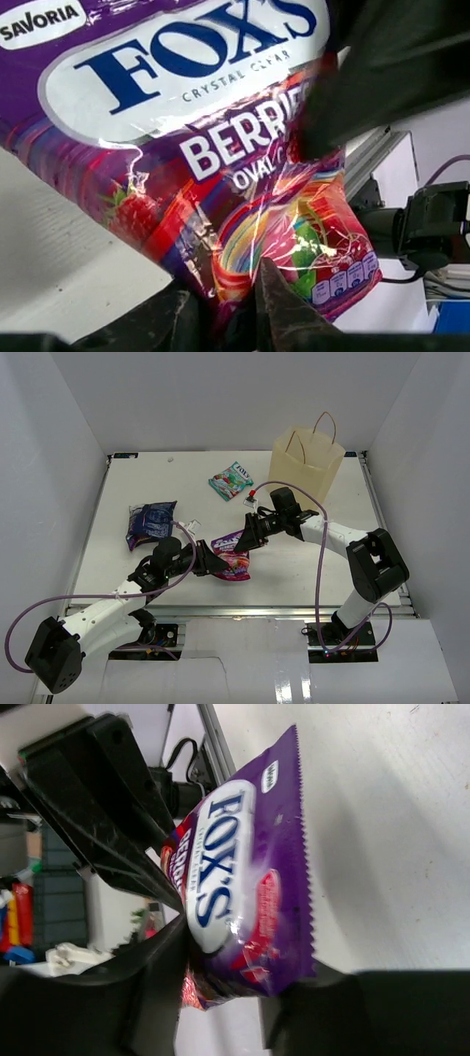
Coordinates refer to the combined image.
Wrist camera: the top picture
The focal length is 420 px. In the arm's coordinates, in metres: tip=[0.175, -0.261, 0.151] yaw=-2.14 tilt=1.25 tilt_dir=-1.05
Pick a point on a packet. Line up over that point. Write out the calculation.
Packet: pixel (193, 96)
Where the gripper would land: (233, 266)
Offset right in the image ≈ -0.041 m
Offset up in the image ≈ 0.044 m
Image right, in the arm's axes = (cos(yaw), sin(yaw)) = (cos(-2.14), sin(-2.14)) = (-0.539, -0.842)
Image up, in the arm's axes = (-sin(yaw), cos(yaw)) = (0.842, -0.539)
Move = offset right × image right + offset up × image up = -0.041 × (-0.539, -0.842) + 0.044 × (0.842, -0.539) = (0.059, 0.011) m
New position = tip + move = (0.175, -0.261) + (0.059, 0.011) = (0.234, -0.250) m
Length of the move = √(0.059² + 0.011²) = 0.060 m
Lined up to begin with (within 0.02 m)? 0.060 ≥ 0.02, so no
